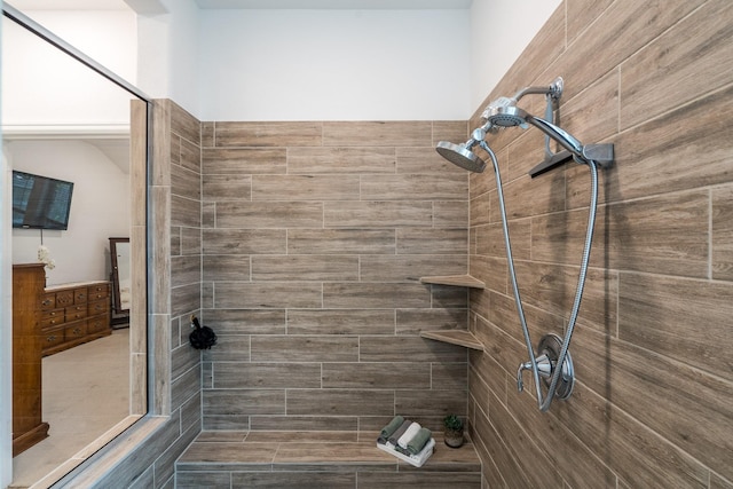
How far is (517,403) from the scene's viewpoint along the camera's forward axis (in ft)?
3.92

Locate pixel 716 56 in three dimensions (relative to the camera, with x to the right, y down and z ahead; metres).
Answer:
(0.54, -0.29, 0.50)

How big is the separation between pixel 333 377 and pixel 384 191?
1065 mm

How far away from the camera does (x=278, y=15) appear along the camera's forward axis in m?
1.78

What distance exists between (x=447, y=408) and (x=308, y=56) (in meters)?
2.10

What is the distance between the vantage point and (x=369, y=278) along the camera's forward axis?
1792 mm

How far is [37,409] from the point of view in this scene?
101cm

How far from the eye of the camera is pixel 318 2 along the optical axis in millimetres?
1740

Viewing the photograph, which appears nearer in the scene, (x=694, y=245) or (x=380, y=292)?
(x=694, y=245)

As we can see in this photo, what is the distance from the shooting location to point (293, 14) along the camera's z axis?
1.78 meters

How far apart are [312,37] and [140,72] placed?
877mm

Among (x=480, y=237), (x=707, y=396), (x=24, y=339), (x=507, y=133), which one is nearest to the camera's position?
(x=707, y=396)

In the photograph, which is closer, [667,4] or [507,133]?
[667,4]

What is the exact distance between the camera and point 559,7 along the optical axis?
0.92m

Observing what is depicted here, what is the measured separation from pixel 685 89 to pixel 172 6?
1.97 metres

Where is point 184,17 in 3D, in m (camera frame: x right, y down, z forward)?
(-0.92, -1.15, 1.63)

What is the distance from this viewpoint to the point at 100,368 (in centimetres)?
127

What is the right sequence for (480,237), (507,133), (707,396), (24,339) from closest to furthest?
1. (707,396)
2. (24,339)
3. (507,133)
4. (480,237)

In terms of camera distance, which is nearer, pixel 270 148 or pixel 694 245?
pixel 694 245

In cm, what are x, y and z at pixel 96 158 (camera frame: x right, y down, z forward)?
(-105, -33, 125)

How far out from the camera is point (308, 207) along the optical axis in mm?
1782

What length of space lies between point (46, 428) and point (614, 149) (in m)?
1.81

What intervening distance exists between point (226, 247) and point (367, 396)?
1135 millimetres
